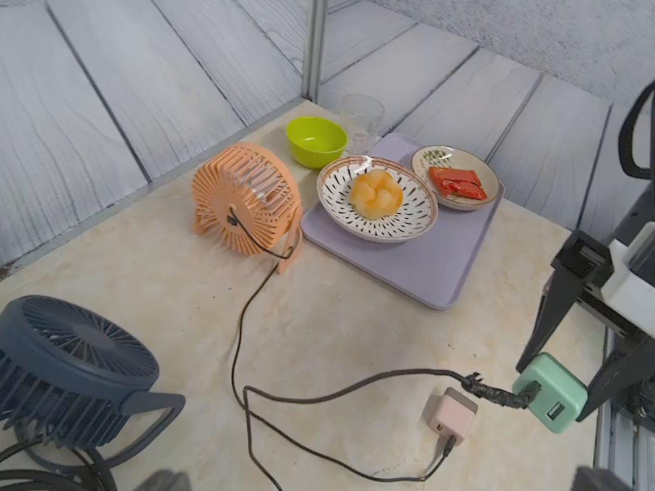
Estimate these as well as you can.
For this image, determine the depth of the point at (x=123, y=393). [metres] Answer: 0.345 m
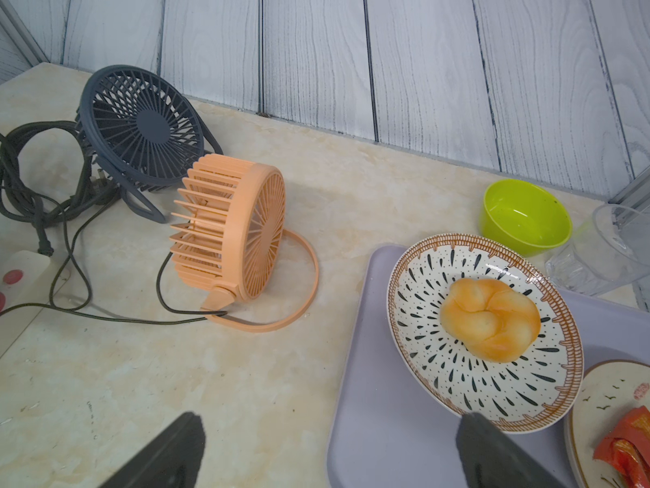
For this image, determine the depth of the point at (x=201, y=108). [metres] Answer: 0.512 m
